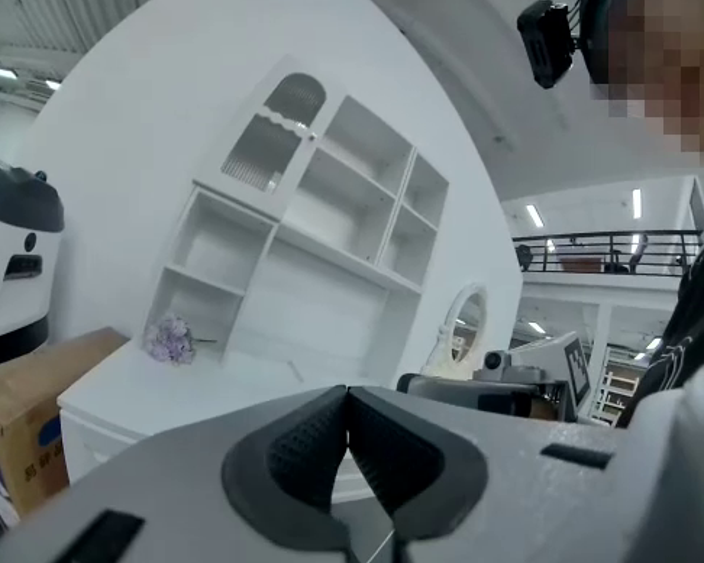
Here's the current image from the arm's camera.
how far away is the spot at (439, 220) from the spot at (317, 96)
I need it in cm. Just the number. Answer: 78.9
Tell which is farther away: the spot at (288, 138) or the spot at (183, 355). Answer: spot at (288, 138)
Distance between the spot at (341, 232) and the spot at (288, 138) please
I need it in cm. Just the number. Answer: 49.8
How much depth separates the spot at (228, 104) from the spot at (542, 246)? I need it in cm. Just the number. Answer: 328.9
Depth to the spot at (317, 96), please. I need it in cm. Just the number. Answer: 70.0
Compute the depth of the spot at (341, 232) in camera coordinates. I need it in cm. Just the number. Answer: 105.6
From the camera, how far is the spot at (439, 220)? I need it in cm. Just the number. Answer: 105.1
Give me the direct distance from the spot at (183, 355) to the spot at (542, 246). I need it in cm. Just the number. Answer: 598.0
